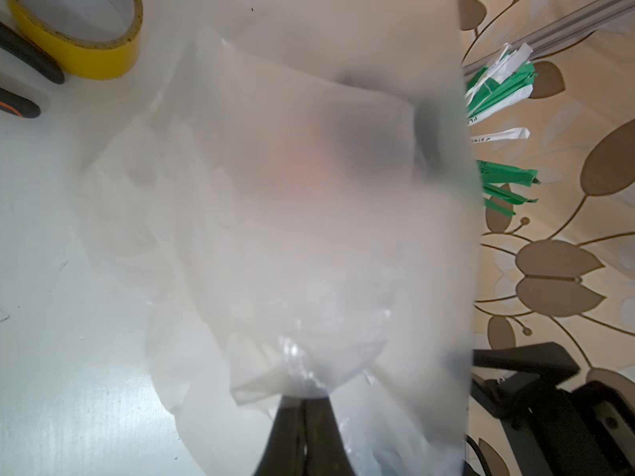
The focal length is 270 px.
distant one of the spot at pixel 545,35, the spot at pixel 256,425 = The spot at pixel 545,35.
the spot at pixel 8,369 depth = 20.0 cm.
the spot at pixel 597,70 distance from viewpoint = 52.7 cm.
the spot at pixel 40,117 compared to the spot at pixel 612,88, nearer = The spot at pixel 40,117.
the spot at pixel 20,240 depth (from camera) = 20.5 cm.
line length the spot at pixel 256,425 to the spot at pixel 20,240 = 29.7 cm.
